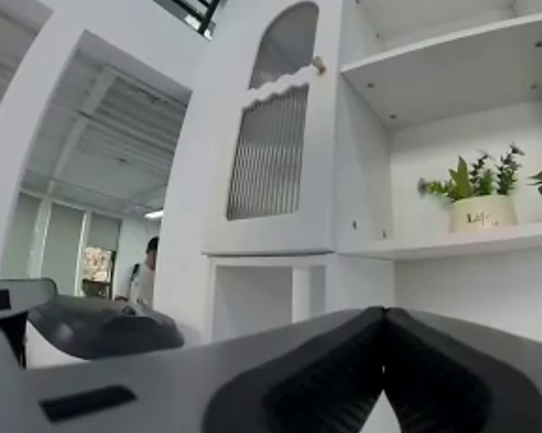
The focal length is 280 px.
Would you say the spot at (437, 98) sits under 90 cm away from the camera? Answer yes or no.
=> yes
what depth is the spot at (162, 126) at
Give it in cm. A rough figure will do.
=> 299 cm
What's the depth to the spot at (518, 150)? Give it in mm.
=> 327 mm
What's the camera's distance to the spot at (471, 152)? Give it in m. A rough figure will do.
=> 0.46 m
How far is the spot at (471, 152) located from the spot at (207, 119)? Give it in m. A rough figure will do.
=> 1.37 m
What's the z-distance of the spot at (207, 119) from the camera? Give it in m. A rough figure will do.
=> 1.53 m
